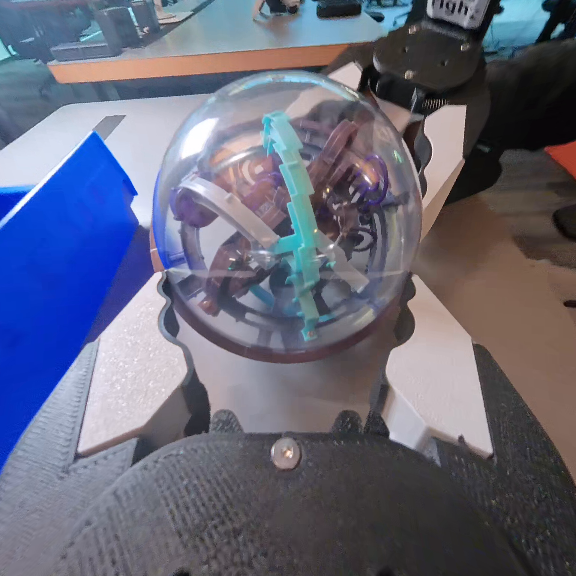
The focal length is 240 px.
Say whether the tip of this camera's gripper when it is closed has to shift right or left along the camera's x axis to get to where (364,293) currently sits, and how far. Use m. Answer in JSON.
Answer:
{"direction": "right", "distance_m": 0.035}

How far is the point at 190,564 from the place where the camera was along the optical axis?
3.7cm

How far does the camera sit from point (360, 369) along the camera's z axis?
18.5 centimetres

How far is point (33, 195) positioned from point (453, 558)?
255 millimetres

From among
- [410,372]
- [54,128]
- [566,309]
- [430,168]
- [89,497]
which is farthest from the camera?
[54,128]

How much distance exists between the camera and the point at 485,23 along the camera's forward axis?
16.2cm

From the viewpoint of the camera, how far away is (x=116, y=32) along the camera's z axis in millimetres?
567

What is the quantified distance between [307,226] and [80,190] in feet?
0.733

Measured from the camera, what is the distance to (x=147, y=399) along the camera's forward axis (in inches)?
2.52

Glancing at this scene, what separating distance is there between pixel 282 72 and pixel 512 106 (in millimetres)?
297

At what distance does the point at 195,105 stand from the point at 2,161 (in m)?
0.356

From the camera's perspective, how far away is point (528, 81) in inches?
9.63

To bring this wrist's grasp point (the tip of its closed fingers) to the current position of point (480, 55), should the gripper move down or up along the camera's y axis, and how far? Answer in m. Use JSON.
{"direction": "up", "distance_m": 0.146}

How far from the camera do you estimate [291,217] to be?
9.4 centimetres

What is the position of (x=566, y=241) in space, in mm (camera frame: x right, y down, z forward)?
(1331, -221, 1154)

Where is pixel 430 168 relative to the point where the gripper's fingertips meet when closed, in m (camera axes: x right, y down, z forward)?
(0.092, -0.063, 0.004)

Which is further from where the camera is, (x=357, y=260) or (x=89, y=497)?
(x=357, y=260)

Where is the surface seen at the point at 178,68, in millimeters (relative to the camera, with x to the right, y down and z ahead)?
(-239, -477, 526)

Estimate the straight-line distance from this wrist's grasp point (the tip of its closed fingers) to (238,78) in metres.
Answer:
0.628

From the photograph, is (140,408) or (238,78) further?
(238,78)

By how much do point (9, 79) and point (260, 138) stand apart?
5780 mm

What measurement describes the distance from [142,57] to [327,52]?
1.290 ft

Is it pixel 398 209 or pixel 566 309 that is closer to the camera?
pixel 398 209

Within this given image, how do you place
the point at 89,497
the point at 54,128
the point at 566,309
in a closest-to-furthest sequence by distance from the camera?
1. the point at 89,497
2. the point at 566,309
3. the point at 54,128

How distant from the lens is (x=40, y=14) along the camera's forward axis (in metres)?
2.380

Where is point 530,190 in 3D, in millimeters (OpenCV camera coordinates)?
(1473, -590, 1469)

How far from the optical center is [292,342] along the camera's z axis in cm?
11.4
